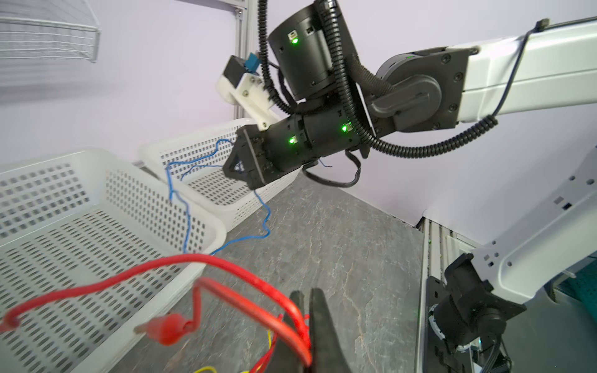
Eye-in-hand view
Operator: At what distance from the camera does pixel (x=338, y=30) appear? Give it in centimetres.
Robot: Estimated at 16.6 cm.
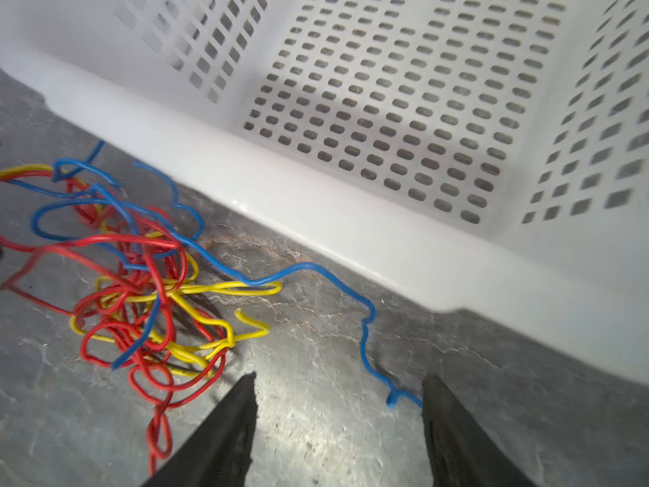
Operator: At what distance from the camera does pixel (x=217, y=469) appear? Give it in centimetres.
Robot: Estimated at 7.5 cm.
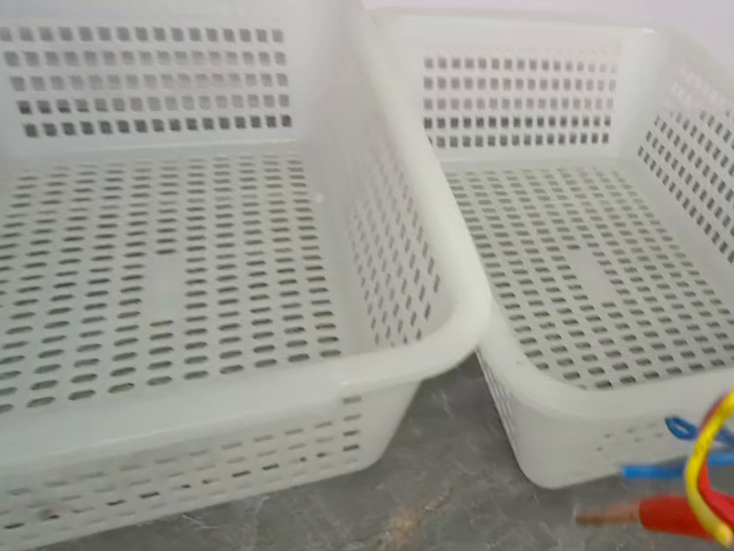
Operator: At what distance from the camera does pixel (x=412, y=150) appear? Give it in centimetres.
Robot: Estimated at 30.4 cm.
